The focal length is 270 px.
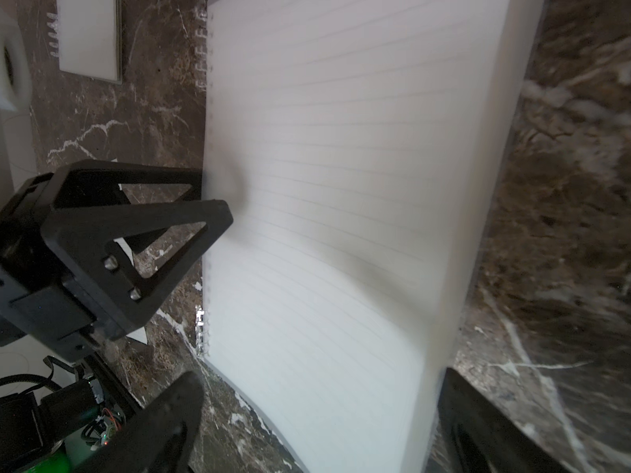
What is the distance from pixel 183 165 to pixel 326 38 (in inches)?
6.20

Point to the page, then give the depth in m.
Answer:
[350,205], 0.139 m

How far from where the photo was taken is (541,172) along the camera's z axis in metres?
0.101

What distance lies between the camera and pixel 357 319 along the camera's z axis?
0.147 m

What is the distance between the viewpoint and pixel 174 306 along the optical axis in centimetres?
27.2

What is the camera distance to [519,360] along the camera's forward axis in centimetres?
11.3

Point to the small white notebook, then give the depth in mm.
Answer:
[90,37], 280 mm

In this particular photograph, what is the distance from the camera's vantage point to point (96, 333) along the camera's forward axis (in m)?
0.138

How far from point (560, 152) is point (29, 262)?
22.1cm

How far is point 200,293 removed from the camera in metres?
0.242

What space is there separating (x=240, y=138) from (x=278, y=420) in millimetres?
195

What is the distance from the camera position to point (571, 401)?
0.105 m

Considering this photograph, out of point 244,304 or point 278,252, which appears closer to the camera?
point 278,252

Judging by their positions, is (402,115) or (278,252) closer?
(402,115)

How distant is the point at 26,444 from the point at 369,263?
499 millimetres

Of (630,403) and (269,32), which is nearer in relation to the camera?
(630,403)

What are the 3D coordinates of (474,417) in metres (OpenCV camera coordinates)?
(0.044, 0.046, 0.073)

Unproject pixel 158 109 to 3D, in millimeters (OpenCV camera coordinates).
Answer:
(-142, -107, 240)

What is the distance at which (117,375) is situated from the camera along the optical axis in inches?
15.70
